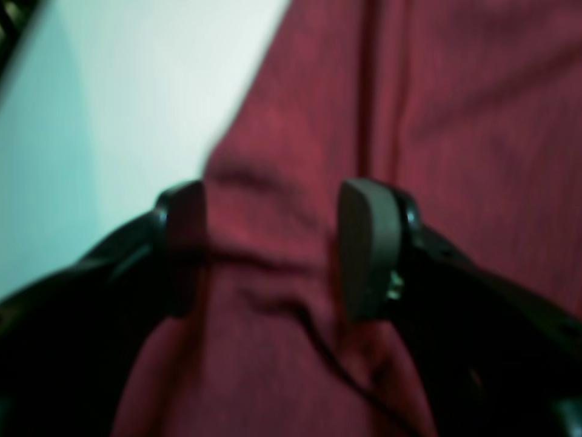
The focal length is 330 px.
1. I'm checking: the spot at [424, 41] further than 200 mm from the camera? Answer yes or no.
no
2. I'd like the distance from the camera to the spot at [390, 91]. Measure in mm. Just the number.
145
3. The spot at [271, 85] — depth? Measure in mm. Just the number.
159
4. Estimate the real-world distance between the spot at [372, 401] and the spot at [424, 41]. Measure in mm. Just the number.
148
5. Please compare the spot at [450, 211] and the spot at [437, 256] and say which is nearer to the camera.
spot at [437, 256]
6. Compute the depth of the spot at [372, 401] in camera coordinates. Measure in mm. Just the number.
122
